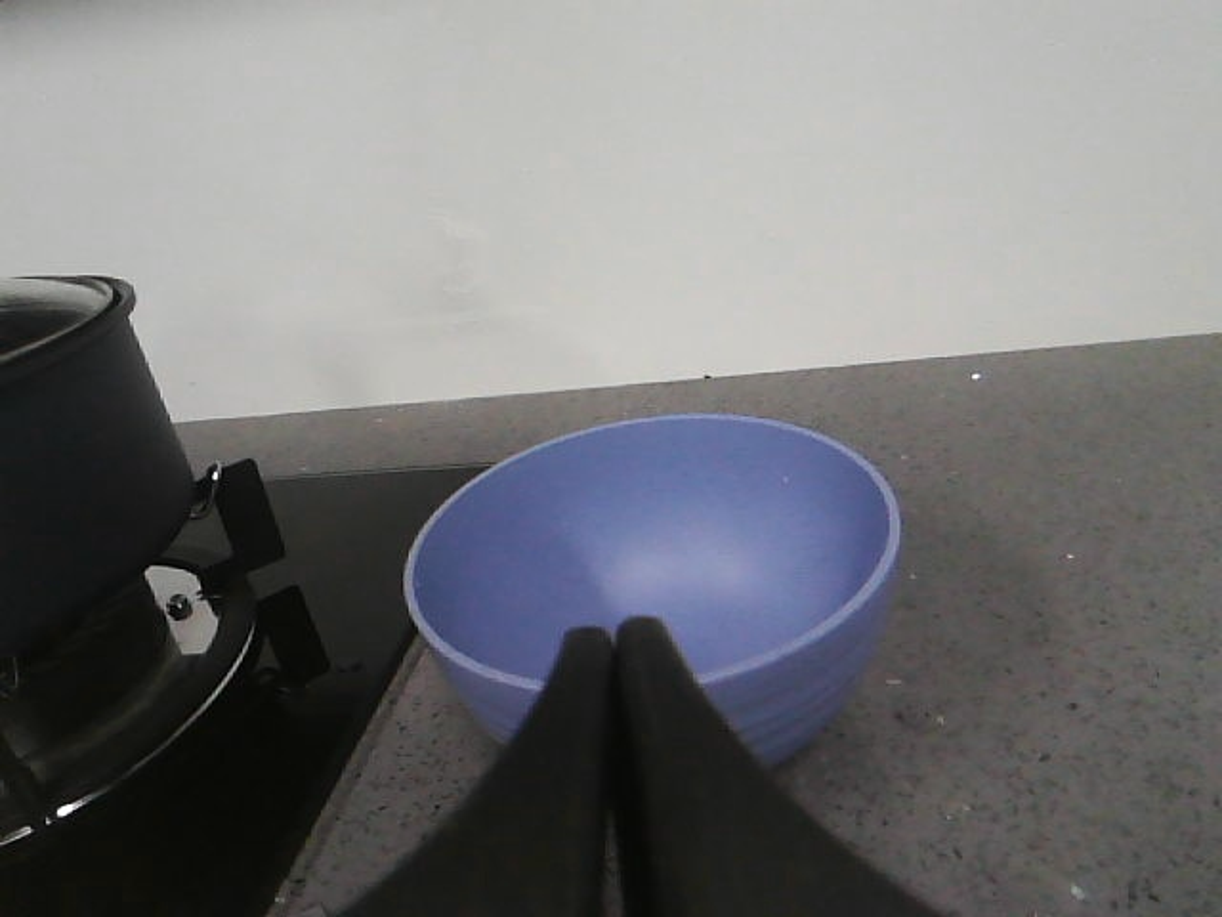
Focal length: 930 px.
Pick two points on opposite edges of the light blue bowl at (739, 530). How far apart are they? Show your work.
Real size ~ 14.0 cm
Edges: (408, 561), (886, 599)
Size in pixels = sqrt((886 - 408)**2 + (599 - 561)**2) = 480 px
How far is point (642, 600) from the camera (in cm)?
34.0
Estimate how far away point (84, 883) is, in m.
0.282
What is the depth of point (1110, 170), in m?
0.492
